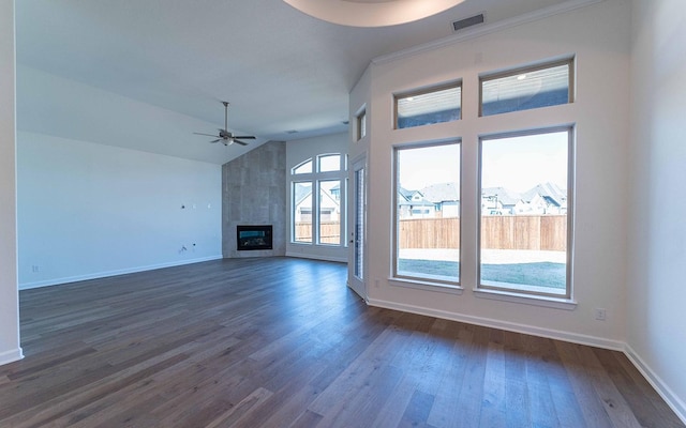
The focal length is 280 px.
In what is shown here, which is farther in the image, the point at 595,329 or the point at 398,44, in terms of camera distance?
the point at 398,44

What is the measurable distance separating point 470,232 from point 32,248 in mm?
7283

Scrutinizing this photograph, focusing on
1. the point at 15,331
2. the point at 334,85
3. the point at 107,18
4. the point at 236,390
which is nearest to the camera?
the point at 236,390

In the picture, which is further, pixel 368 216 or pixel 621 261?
pixel 368 216

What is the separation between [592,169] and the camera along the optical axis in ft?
9.31

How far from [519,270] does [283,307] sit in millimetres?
3098

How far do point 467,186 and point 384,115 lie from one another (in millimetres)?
1531

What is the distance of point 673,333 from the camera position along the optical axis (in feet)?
6.62

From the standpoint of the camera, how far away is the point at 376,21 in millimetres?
3311

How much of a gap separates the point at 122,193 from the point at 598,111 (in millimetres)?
8280

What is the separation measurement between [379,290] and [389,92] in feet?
9.24

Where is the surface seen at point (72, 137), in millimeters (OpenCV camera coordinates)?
(-5270, -1492, 5457)

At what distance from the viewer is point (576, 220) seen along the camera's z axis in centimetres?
292

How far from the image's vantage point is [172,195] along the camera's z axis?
726cm

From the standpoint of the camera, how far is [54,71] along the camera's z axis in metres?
4.17

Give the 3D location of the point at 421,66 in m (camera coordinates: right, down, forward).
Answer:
(1.04, -1.94, 3.69)

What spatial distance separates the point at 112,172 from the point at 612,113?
838cm

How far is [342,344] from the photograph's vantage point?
114 inches

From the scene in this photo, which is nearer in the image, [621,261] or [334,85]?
[621,261]

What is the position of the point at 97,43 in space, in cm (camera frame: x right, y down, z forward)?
(-310, -216, 353)

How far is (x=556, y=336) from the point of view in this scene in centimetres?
297

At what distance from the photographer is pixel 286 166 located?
357 inches

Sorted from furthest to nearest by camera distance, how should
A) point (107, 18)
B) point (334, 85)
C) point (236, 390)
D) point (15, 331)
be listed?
1. point (334, 85)
2. point (107, 18)
3. point (15, 331)
4. point (236, 390)
